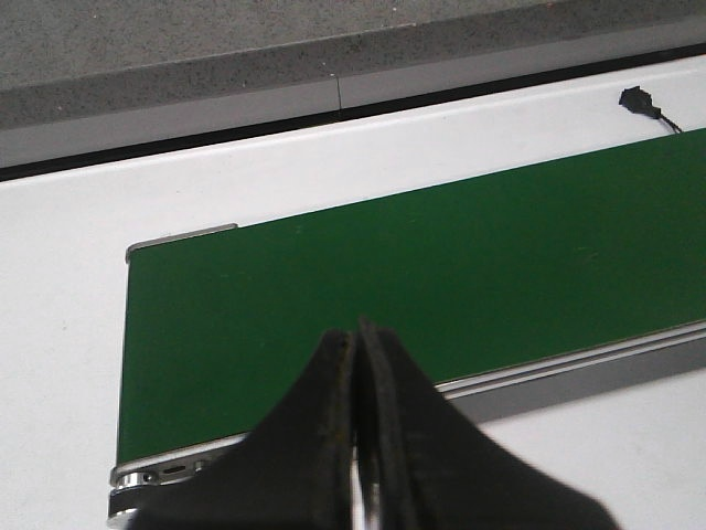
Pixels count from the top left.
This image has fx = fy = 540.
Q: Report the depth difference of pixel x=461, y=128 with respect to pixel x=388, y=320.
A: Around 8.3 in.
Q: Report the depth difference of pixel x=119, y=237 with respect to pixel x=558, y=440.
A: Around 5.3 in.
Q: Report the depth difference of pixel x=32, y=29 with respect to pixel x=152, y=290.
A: Around 7.1 in.
Q: Compute the depth of pixel x=245, y=114 in camera coordinates.
A: Around 21.3 in.
Q: How far does pixel x=152, y=290 sit from pixel x=388, y=320?
A: Around 6.2 in.
